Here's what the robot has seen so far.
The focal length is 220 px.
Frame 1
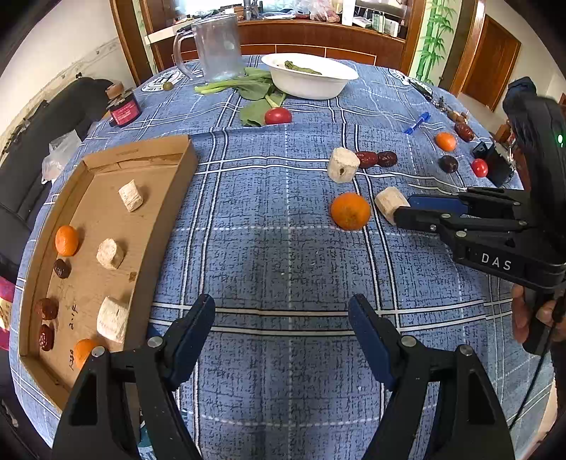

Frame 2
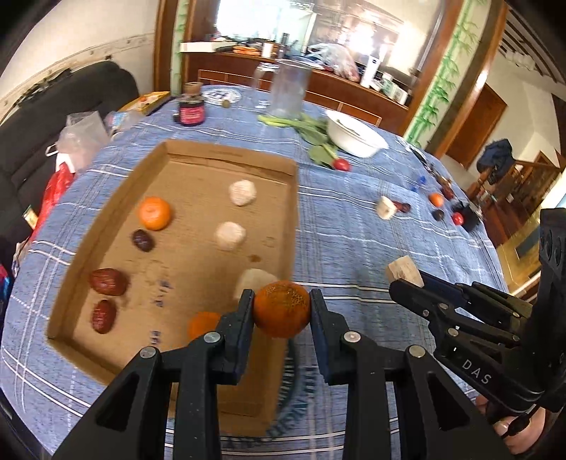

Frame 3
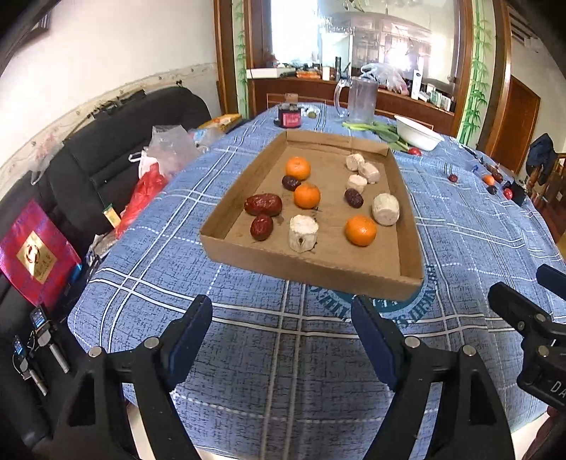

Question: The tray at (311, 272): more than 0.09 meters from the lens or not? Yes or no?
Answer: Yes.

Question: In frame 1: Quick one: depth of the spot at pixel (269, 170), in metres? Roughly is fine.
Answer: Roughly 0.21 meters.

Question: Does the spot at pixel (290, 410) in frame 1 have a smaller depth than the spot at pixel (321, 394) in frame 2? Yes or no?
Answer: Yes.

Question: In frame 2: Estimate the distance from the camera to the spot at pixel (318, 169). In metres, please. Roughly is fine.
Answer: Roughly 0.34 meters.

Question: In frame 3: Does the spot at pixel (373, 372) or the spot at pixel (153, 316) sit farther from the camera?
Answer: The spot at pixel (153, 316).

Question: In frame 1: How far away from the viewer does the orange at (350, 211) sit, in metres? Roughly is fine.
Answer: Roughly 0.17 meters.

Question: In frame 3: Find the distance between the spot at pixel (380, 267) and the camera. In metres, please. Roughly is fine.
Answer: Roughly 0.20 meters.

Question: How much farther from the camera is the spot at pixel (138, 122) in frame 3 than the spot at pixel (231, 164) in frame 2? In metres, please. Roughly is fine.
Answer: 0.51 meters.

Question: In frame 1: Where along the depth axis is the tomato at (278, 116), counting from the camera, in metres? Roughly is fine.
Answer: Roughly 0.23 meters.

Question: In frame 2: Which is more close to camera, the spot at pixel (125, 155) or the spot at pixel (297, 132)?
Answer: The spot at pixel (125, 155).

